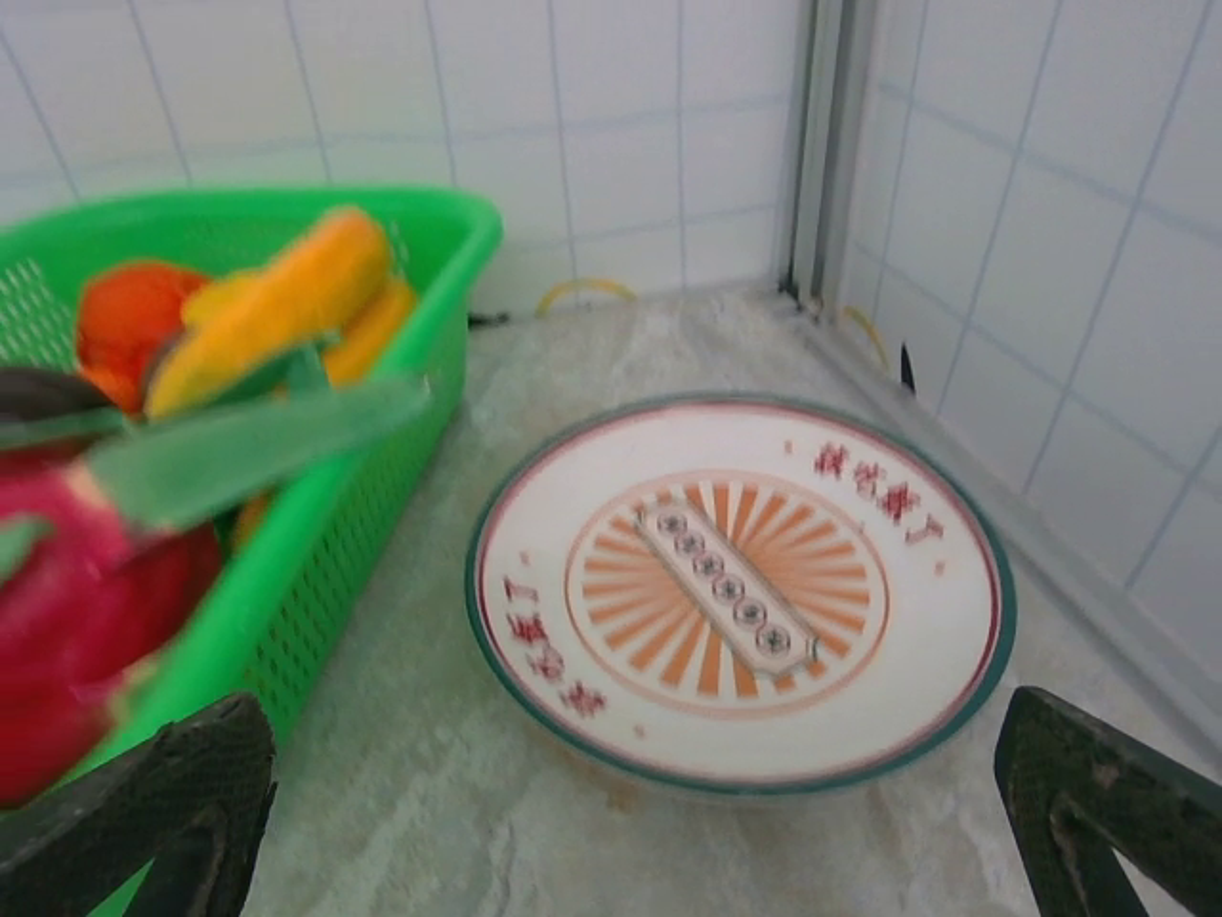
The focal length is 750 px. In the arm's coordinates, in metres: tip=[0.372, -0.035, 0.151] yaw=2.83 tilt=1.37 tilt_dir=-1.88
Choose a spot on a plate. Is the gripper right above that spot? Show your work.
Plate: at (745, 575)
Spot straight below the gripper: below the picture
Error right in the picture: about 0.038 m
Error up in the picture: about 0.152 m
Picture right, in the arm's axes = (cos(yaw), sin(yaw)) = (cos(2.83), sin(2.83)) = (-0.952, 0.307)
Picture up, in the arm's axes = (-sin(yaw), cos(yaw)) = (-0.307, -0.952)
Move = error right * picture right + error up * picture up = 0.038 * (-0.952, 0.307) + 0.152 * (-0.307, -0.952) = (-0.083, -0.133) m
Goal = tip + move = (0.372, -0.035) + (-0.083, -0.133) = (0.289, -0.168) m
Length of the move = sqrt((-0.083)^2 + (-0.133)^2) = 0.157 m
Lined up (within 0.02 m)? 0.157 >= 0.02, so no
